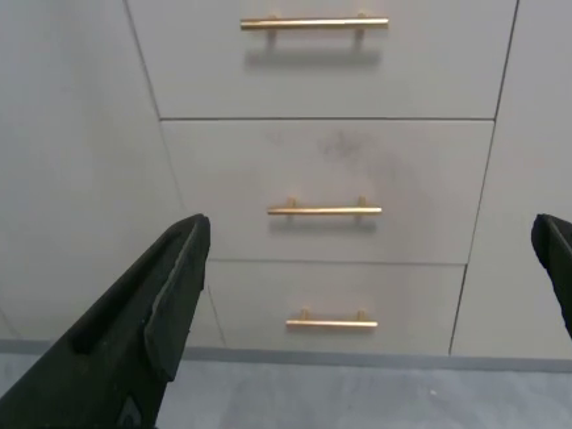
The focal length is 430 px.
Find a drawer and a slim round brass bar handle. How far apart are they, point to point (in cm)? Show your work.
Drawer: pixel (416, 70), depth ≈ 46.9 cm
Slim round brass bar handle: pixel (316, 323), depth ≈ 73.8 cm
Difference across the image ≈ 35.3 cm
Depth difference = 73.8 − 46.9 = 26.9 cm
Distance = √(difference across the image² + depth difference²) = √(35.3² + 26.9²) = 44.4 cm
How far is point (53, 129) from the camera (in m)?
0.545
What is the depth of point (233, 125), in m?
0.522
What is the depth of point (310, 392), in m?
0.762
